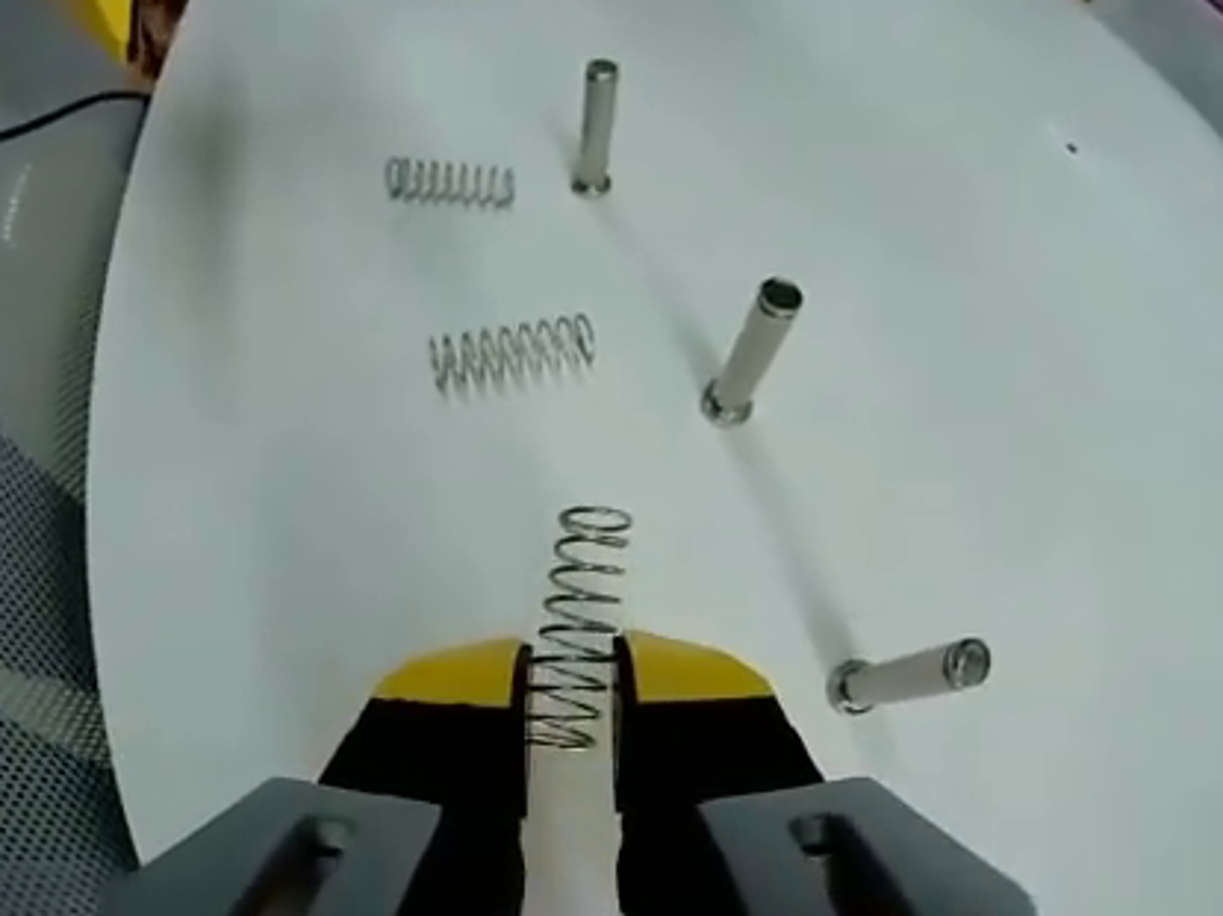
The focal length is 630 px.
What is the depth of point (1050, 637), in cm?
14.7
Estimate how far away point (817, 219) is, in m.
0.246
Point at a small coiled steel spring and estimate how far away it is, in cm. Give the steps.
Position in the image: (540, 349)
Edge pixels: (435, 366), (595, 339)
Span in pixels = sqrt((595 - 435)^2 + (366 - 339)^2) = 162 px
Physical span ≈ 5.3 cm
Distance from the camera = focal length * physical span / span in pixels = 630 * 5.3 / 162 = 20.6 cm
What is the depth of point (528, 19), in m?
0.336
